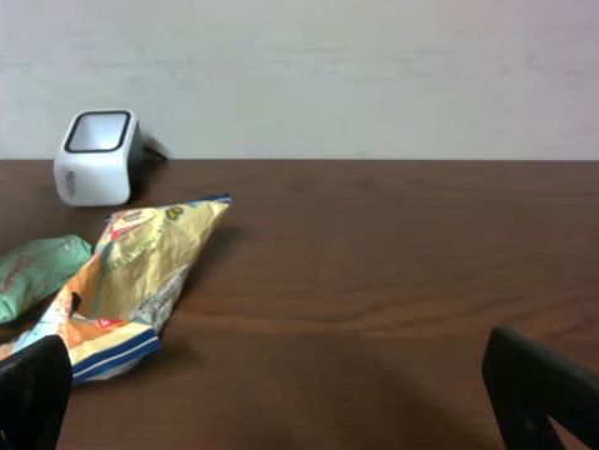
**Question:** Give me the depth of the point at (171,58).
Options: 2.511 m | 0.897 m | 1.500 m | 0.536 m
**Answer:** 0.536 m

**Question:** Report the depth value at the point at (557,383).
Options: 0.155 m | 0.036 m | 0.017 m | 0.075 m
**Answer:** 0.075 m

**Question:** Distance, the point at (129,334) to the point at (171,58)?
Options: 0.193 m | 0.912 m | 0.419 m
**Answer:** 0.419 m

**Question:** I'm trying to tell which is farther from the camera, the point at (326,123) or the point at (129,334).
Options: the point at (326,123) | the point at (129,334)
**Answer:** the point at (326,123)

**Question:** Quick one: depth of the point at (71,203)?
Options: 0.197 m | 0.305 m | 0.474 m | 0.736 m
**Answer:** 0.474 m

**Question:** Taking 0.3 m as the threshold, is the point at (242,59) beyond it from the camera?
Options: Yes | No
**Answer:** Yes

